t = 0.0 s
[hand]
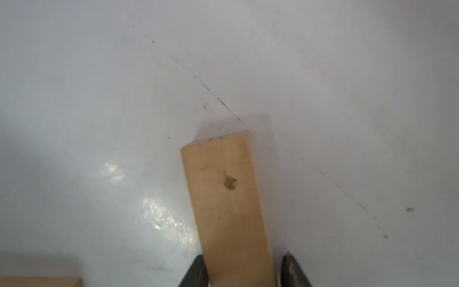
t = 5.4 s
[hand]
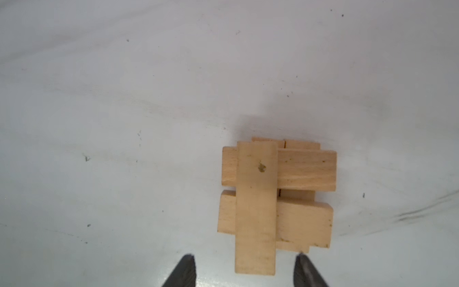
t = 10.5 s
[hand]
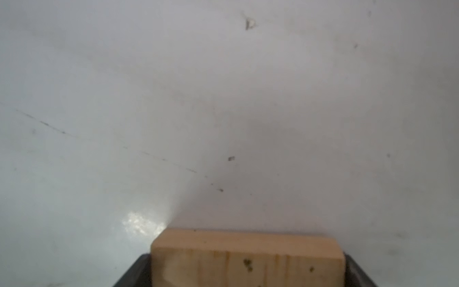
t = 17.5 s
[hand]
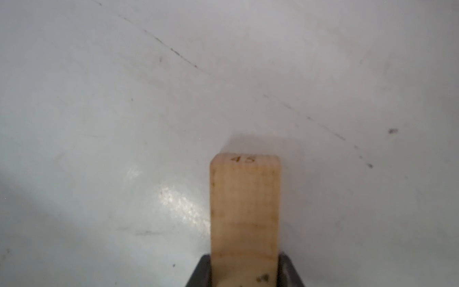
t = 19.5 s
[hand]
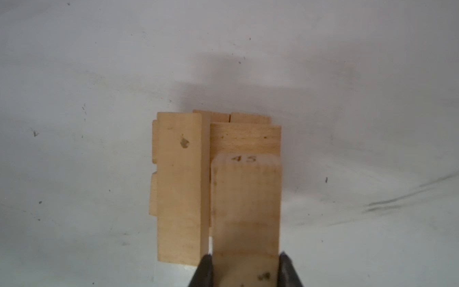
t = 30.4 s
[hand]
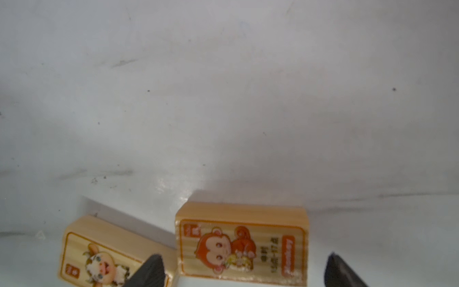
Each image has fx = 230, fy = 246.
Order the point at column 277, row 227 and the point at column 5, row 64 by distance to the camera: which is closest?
The point at column 277, row 227, it seems.
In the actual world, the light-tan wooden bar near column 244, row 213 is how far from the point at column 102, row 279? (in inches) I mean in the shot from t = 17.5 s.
Estimated: 3.3 inches.
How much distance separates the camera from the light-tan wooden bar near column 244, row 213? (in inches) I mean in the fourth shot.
It's roughly 3.2 inches from the lens.
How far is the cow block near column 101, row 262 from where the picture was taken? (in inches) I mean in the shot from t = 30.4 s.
4.8 inches, roughly.
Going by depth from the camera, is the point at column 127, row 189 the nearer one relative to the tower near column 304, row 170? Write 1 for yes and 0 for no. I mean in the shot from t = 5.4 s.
0
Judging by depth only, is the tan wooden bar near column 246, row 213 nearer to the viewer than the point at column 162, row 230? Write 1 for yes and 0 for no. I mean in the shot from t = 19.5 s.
1
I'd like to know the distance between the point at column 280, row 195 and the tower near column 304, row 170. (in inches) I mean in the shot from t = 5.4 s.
They're about 1.1 inches apart.
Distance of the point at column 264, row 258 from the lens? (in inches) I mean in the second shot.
I'd say 5.6 inches.
